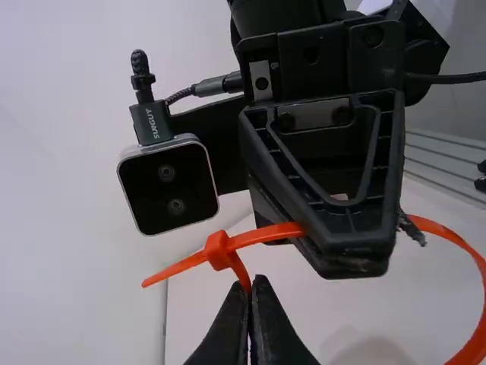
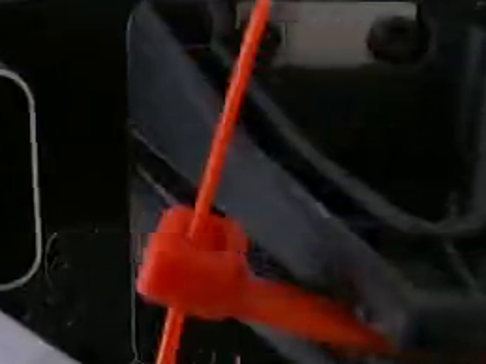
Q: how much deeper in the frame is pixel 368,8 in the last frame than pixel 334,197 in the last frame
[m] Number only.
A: 0.041
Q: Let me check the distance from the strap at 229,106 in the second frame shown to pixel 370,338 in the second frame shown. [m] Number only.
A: 0.033
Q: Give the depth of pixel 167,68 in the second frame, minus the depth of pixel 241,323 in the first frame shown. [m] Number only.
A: 0.038
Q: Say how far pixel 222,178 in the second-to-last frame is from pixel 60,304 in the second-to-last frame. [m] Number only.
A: 0.529
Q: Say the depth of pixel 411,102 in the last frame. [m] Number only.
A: 0.112
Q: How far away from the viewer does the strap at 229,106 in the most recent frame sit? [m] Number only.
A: 0.084
